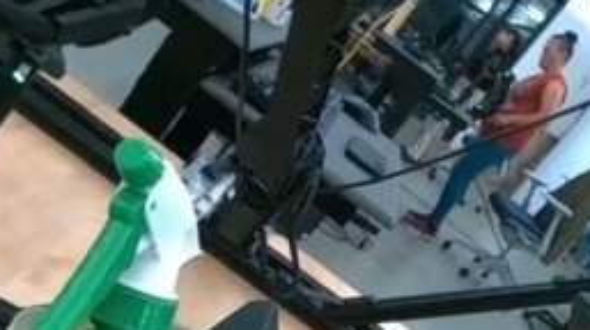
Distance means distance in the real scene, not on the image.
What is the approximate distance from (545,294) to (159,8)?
0.557 metres

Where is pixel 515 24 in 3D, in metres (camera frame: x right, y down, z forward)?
(1.544, -0.983, 5.128)

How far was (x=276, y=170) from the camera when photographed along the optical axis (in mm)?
758

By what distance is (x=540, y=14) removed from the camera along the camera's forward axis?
16.997 ft

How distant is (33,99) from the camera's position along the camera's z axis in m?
0.783

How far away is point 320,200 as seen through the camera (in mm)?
1077

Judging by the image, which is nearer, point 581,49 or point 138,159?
point 138,159

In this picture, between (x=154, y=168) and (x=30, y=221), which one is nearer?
(x=154, y=168)

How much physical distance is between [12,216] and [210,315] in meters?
0.188

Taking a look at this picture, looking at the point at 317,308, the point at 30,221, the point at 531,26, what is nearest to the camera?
the point at 30,221

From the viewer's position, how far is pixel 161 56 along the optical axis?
1.132 metres

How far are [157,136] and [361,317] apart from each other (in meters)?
0.505

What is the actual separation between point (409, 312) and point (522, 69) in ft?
15.138

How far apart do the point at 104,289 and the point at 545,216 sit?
200.28 inches

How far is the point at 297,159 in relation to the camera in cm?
74.3

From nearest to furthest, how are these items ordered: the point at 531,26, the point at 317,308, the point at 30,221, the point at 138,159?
the point at 138,159, the point at 30,221, the point at 317,308, the point at 531,26

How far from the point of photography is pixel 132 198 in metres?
0.264

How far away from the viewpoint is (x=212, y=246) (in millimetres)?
779

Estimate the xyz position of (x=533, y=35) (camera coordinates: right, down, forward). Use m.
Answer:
(1.672, -0.904, 5.115)

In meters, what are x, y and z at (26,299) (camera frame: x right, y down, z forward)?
(-0.187, 0.095, 0.532)

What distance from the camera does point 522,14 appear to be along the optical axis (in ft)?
16.925

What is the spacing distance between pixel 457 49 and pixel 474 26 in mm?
205

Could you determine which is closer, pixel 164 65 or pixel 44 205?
pixel 44 205
